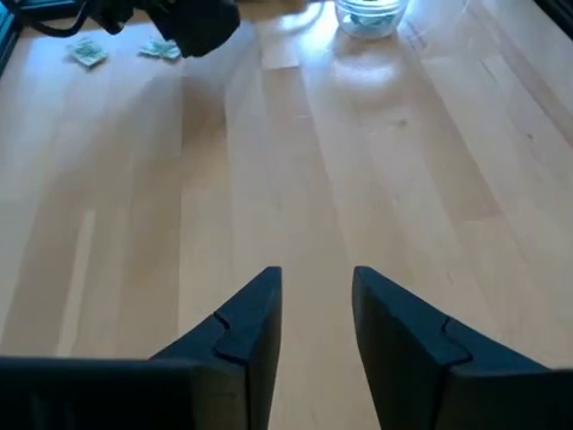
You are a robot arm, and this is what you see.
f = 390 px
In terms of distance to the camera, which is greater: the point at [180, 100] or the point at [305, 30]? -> the point at [305, 30]
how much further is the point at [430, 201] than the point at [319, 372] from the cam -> around 80 mm
